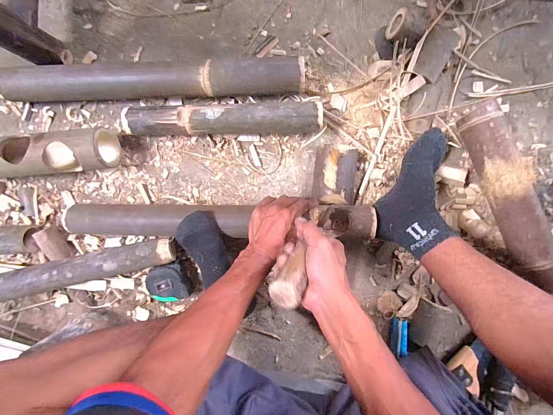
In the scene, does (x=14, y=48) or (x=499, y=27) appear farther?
(x=499, y=27)

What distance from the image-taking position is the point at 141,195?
1.917 ft

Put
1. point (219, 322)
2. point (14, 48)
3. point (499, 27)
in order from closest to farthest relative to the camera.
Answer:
point (219, 322) → point (14, 48) → point (499, 27)

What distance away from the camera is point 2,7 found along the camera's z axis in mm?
433

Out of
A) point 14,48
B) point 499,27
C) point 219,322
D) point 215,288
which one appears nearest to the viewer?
point 219,322

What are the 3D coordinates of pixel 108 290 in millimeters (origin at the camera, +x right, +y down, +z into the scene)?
(-365, 179, 608)

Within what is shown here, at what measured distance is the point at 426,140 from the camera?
0.505m

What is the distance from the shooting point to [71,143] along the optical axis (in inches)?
18.84

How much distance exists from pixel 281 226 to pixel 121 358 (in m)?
0.264

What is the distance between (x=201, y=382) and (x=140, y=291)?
14.42 inches

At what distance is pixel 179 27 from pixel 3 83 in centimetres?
33.8

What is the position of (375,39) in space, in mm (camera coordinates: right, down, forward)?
(195, -333, 553)

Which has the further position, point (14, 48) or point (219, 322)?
point (14, 48)

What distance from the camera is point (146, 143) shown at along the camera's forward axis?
0.571 m

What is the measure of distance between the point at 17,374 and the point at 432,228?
0.540 metres

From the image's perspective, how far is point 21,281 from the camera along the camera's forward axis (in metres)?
0.521

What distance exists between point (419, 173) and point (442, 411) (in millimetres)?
348

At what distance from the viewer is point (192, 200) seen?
1.913 ft

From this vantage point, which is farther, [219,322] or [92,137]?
[92,137]

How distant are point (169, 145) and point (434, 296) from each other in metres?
0.631

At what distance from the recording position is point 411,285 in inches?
22.83

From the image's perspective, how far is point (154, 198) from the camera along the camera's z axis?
584 millimetres

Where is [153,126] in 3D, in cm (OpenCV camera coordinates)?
(-23.4, -15.4, 52.6)
